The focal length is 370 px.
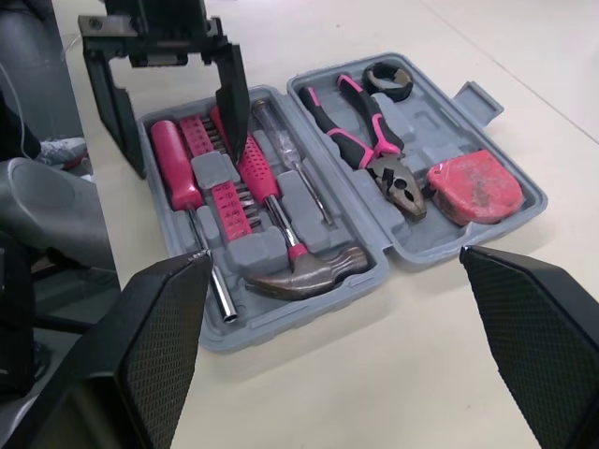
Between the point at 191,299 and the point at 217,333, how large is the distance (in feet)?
0.42

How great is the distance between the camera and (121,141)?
0.22 meters

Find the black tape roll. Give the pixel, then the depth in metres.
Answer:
(388, 83), 0.331 metres

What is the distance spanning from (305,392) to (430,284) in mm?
104

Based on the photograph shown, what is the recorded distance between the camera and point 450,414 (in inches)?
7.79

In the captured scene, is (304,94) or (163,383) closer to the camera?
(163,383)

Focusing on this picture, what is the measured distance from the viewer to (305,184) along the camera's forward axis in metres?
0.26

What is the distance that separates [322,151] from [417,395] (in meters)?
0.17

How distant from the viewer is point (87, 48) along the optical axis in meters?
0.20

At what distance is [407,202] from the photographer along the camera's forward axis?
0.25 metres

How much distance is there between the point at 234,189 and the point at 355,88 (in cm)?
14.2

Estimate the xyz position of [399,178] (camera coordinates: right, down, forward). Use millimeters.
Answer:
(69, -34, 264)

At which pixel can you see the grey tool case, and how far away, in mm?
(440, 123), 305 mm

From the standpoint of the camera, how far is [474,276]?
9.7 centimetres

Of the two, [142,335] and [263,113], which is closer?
[142,335]

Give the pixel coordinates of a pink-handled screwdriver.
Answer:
(173, 168)

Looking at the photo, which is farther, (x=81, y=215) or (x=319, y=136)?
(x=81, y=215)

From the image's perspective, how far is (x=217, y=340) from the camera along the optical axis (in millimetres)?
198

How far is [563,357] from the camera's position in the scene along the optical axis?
0.06 m

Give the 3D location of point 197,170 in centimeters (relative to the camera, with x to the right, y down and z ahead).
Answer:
(-7.4, -3.9, 26.3)
